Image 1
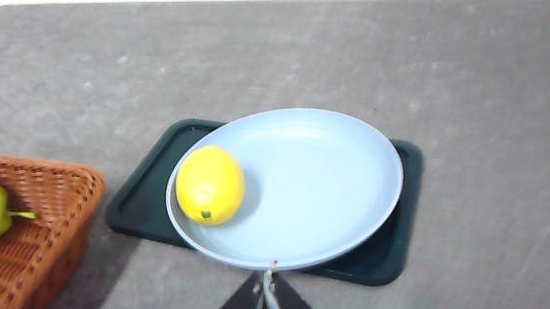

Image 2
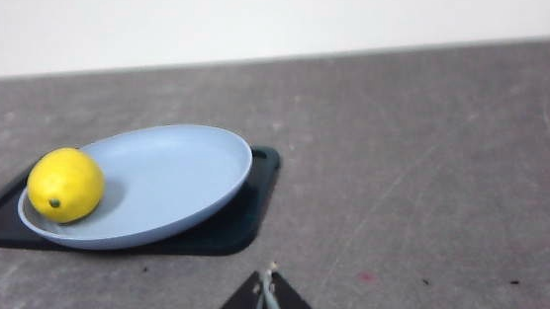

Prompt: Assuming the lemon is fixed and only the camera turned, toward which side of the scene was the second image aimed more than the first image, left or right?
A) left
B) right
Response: B

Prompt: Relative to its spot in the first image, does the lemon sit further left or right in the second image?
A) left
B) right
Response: A

